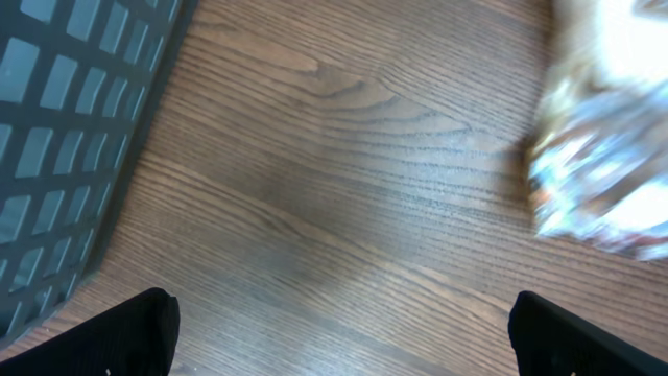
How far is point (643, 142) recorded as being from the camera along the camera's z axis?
0.266m

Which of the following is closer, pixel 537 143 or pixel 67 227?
pixel 67 227

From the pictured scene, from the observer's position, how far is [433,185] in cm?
27.6

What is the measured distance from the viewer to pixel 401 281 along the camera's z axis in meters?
0.282

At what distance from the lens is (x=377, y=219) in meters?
0.279

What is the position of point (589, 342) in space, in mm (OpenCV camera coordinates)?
(50, 30, 66)

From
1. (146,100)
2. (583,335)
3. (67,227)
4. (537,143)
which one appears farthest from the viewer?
(537,143)

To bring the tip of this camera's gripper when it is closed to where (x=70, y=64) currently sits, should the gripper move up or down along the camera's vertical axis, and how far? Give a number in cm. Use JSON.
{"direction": "up", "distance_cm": 9.4}

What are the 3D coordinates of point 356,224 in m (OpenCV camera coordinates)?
(0.017, 0.029, 0.280)

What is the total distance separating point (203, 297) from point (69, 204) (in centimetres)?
13.0

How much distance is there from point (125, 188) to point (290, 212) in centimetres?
13.9

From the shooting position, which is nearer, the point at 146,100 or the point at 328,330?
the point at 146,100

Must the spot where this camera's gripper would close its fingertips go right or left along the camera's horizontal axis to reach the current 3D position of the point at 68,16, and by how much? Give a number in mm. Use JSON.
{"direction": "left", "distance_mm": 119}

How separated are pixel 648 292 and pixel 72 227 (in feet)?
1.423

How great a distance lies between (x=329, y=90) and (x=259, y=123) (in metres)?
0.063

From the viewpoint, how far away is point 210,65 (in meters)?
0.277

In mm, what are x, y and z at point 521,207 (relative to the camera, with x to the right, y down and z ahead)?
(150, 15, 274)

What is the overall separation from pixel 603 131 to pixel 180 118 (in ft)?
1.126

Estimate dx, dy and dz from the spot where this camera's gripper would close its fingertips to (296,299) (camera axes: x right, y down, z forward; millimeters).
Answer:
(-32, 59, 192)

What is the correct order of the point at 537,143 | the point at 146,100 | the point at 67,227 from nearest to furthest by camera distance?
the point at 67,227 < the point at 146,100 < the point at 537,143

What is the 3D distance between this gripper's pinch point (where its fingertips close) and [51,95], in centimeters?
16.7

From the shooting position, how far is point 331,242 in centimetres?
28.2

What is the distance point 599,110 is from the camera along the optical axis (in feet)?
0.872

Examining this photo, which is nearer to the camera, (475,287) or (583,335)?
(583,335)

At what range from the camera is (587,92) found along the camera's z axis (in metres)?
0.265

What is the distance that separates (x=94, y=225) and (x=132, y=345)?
0.669 feet

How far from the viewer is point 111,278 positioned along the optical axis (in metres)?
0.294
